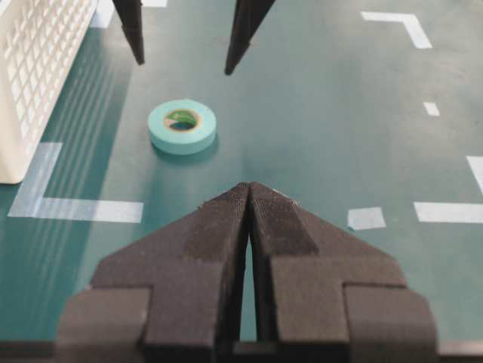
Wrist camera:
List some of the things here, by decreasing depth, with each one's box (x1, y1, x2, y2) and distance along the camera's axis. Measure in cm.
1. teal tape roll: [148, 100, 217, 155]; 38.9 cm
2. white plastic basket: [0, 0, 97, 184]; 33.9 cm

